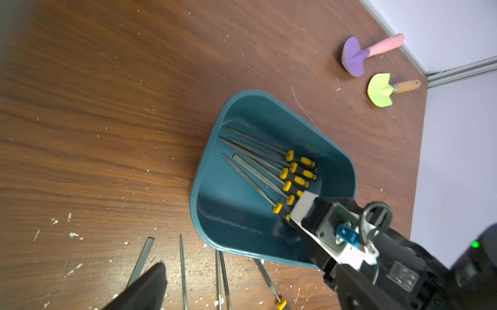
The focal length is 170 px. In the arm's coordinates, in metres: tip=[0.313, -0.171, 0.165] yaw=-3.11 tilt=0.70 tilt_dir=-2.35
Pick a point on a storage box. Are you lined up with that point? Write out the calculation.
Storage box: at (231, 222)
Going straight down, the gripper lands at: (202, 223)
Offset right in the picture ≈ 0.060 m
Offset up in the picture ≈ -0.026 m
Picture right, in the arm's axes = (cos(yaw), sin(yaw)) = (cos(-3.11), sin(-3.11)) = (-1.000, -0.032)
Picture up, in the arm's axes = (-sin(yaw), cos(yaw)) = (0.032, -1.000)
Move = offset right × picture right + offset up × picture up = 0.060 × (-1.000, -0.032) + (-0.026) × (0.032, -1.000) = (-0.061, 0.024) m
New position = tip + move = (0.313, -0.171) + (-0.061, 0.024) = (0.252, -0.147) m
Length of the move = √((-0.061)² + 0.024²) = 0.066 m
Lined up (within 0.02 m)? 0.066 ≥ 0.02, so no
